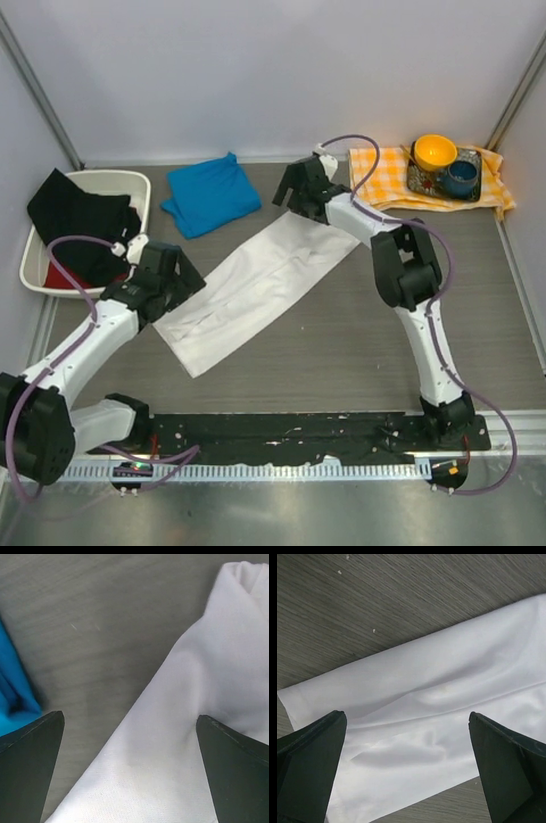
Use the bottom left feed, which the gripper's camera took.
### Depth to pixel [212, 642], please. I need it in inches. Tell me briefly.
Pixel [212, 642] lies at roughly 5.4 inches from the camera.

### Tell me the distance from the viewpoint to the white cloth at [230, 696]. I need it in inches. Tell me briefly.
From the viewpoint of this photo, the white cloth at [230, 696] is 5.4 inches away.

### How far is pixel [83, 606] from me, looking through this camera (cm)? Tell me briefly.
From the lens, pixel [83, 606] is about 17.5 centimetres away.

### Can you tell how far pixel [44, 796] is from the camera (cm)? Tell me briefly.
Along the camera's viewing axis, pixel [44, 796] is 12.0 centimetres out.

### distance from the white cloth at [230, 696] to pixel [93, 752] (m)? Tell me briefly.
The segment joining the white cloth at [230, 696] and pixel [93, 752] has a length of 0.109 metres.

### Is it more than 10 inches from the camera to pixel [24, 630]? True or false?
False.

